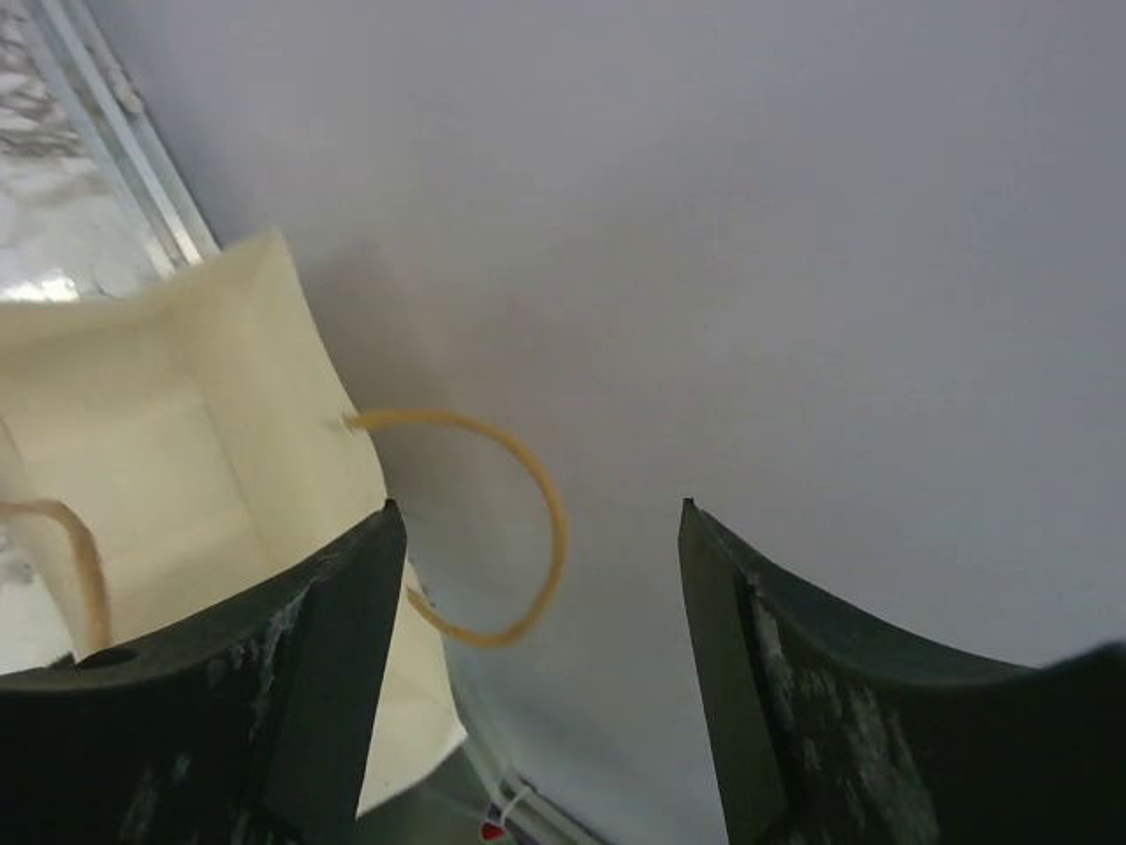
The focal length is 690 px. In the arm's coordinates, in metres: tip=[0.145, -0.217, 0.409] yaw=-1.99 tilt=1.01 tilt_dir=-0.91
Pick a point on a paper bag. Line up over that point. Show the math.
Paper bag: at (178, 442)
Where the gripper would land: (208, 447)
Gap right in the picture: about -0.018 m
Gap up in the picture: about 0.004 m
Picture right, in the arm's axes = (cos(yaw), sin(yaw)) = (cos(-1.99), sin(-1.99)) = (-0.407, -0.913)
Picture up, in the arm's axes = (-sin(yaw), cos(yaw)) = (0.913, -0.407)
Move = gap right * picture right + gap up * picture up = -0.018 * (-0.407, -0.913) + 0.004 * (0.913, -0.407) = (0.011, 0.015) m
Target = tip + move = (0.145, -0.217) + (0.011, 0.015) = (0.156, -0.202) m
Length of the move = sqrt(0.011^2 + 0.015^2) = 0.019 m
Already lined up (within 0.02 m)? 0.019 < 0.02, so yes
